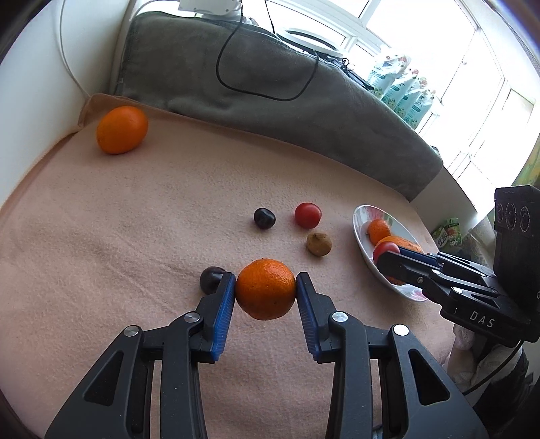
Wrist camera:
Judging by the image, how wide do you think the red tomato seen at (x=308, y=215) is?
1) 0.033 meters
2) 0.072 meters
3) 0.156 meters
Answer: 1
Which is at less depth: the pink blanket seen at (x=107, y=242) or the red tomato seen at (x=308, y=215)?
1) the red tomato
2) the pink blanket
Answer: 2
